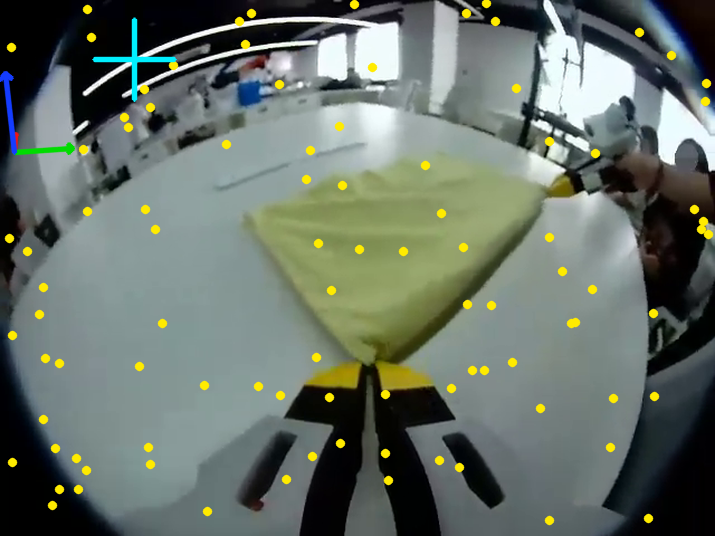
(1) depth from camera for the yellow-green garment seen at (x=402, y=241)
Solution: 19.3 cm
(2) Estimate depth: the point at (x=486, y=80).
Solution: 302.7 cm
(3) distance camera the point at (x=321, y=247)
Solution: 19.8 cm
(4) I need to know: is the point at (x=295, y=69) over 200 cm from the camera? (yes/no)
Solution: yes
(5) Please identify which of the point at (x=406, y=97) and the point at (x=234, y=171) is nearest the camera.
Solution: the point at (x=234, y=171)
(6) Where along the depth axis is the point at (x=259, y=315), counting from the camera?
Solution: 15.4 cm
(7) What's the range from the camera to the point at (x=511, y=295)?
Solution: 16.4 cm
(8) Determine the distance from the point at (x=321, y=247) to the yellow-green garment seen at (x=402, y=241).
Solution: 6.8 cm
